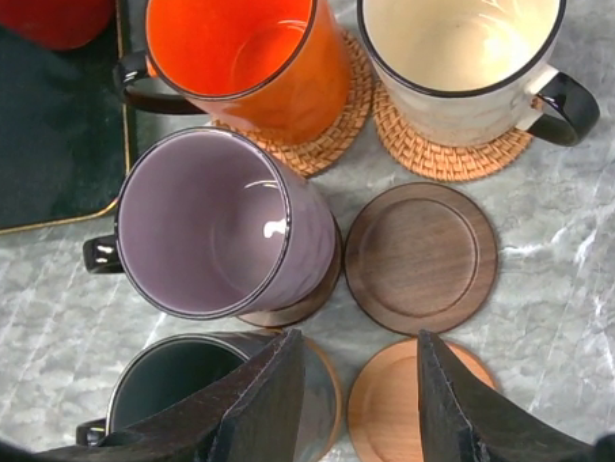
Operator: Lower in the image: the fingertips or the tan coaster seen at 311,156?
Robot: the fingertips
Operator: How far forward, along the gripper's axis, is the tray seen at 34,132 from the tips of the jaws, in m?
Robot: 0.234
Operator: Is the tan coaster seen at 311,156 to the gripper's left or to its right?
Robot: left
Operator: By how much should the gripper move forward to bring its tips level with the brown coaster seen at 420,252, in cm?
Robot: 12.9
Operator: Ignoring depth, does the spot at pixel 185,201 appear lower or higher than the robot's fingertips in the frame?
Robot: higher
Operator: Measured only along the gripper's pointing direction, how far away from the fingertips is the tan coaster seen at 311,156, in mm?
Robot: 185
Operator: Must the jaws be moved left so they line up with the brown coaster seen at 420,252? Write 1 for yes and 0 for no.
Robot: 0
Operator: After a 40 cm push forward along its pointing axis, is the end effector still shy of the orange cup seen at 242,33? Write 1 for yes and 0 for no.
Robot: 0
